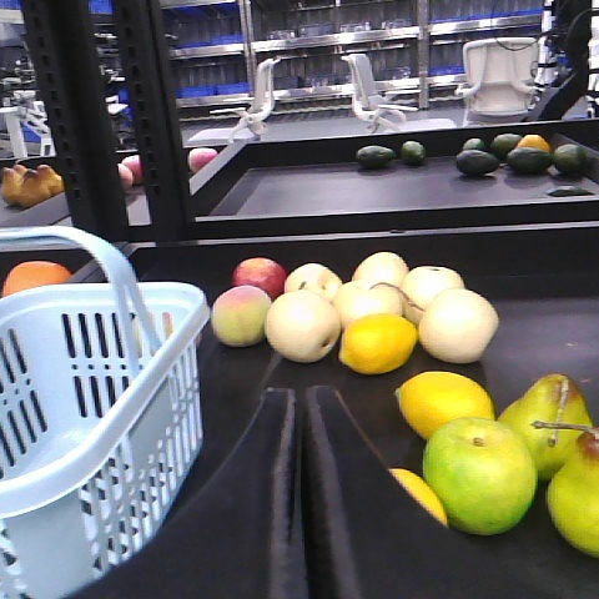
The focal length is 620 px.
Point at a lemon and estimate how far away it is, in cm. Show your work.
Location: (436, 398)
Endpoints: (401, 412), (482, 388)
Apparent span = √((482 - 401)² + (412 - 388)²) = 84 px
Real span ≈ 7.5 cm
Depth = focal length × real span / apparent span = 620 × 7.5 / 84 = 55.4 cm
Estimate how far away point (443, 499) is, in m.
0.439
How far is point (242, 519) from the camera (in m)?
0.073
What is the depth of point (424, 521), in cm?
7.5
